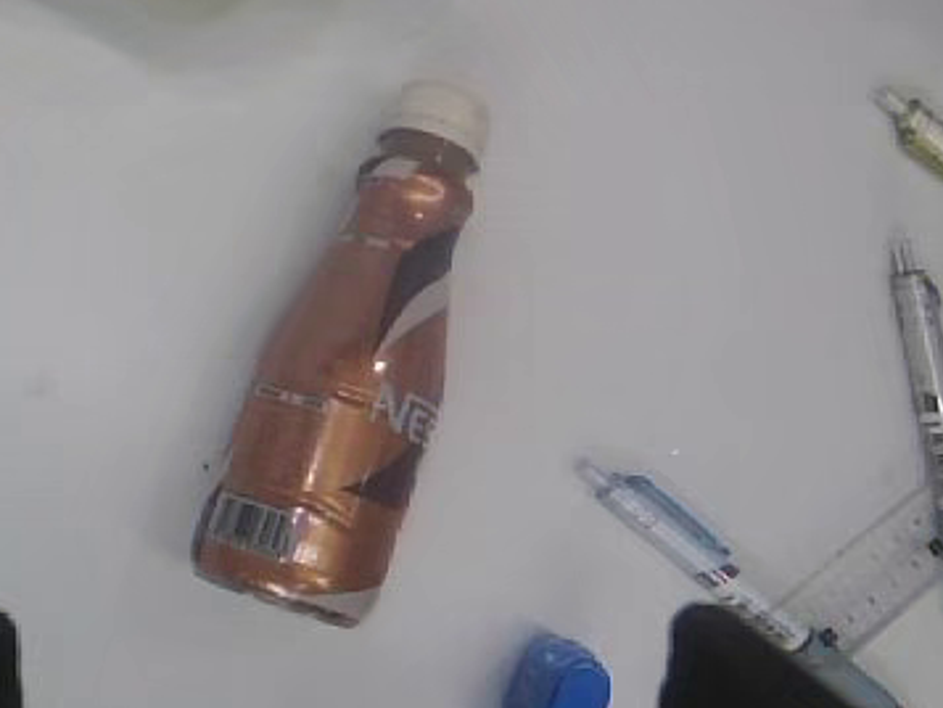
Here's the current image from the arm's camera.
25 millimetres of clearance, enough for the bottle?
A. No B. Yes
A
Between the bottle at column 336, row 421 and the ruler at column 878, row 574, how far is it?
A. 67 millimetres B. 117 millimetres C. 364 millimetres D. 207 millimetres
D
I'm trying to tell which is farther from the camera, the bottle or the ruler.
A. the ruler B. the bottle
A
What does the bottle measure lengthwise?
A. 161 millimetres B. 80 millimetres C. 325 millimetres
A
